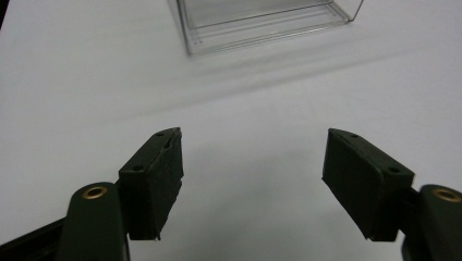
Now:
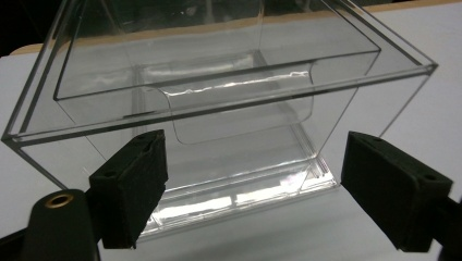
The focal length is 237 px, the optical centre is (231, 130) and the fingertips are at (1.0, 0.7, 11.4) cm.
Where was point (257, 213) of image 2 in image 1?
[287, 40]
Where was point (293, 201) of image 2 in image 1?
[315, 32]
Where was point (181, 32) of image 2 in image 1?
out of view
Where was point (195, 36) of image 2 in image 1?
out of view
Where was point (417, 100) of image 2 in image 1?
out of view
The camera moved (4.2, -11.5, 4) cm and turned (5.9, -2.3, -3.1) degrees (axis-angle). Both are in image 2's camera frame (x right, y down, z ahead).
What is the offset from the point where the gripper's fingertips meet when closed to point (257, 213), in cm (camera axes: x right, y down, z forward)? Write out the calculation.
Match in image 1: (287, 40)
Lens distortion: small
With the camera's turn undone = (287, 40) rotated by (-5.9, 2.3, 3.1) degrees = (299, 69)
Disparity in y = 69 − 213 = -144 px
Pixels from centre = 69 − 130 = -61 px
Depth = (focal length × move down − pixels from centre × move ahead) / disparity = (237 × (-11.5) − (-61) × 4) / (-144) = (-2725.5 − (-244)) / (-144) = -2481.5 / (-144) = 17.2 cm
Right of the camera = (x − centre x) × depth / focal length = (257 − 231) × 17.2 / 237 = 1.9 cm
Down from the camera = (y − centre y) × depth / focal length = (213 − 130) × 17.2 / 237 = 6.0 cm
From the fingertips = (right, down, depth) − fingertips = (1.9, 6.0, 17.2) − (1.0, 0.7, 11.4) = (0.9, 5.3, 5.8) cm
Between the fingers? no
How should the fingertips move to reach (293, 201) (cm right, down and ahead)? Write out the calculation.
Match in image 1: (315, 32)
Lens distortion: small
With the camera's turn undone = (315, 32) rotated by (-5.9, 2.3, 3.1) degrees = (327, 63)
Disparity in y = 63 − 201 = -138 px
Pixels from centre = 63 − 130 = -67 px
Depth = (focal length × move down − pixels from centre × move ahead) / disparity = (237 × (-11.5) − (-67) × 4) / (-138) = (-2725.5 − (-268)) / (-138) = -2457.5 / (-138) = 17.8 cm
Right of the camera = (x − centre x) × depth / focal length = (293 − 231) × 17.8 / 237 = 4.7 cm
Down from the camera = (y − centre y) × depth / focal length = (201 − 130) × 17.8 / 237 = 5.3 cm
From the fingertips = (right, down, depth) − fingertips = (4.7, 5.3, 17.8) − (1.0, 0.7, 11.4) = (3.7, 4.6, 6.4) cm
Between the fingers? no
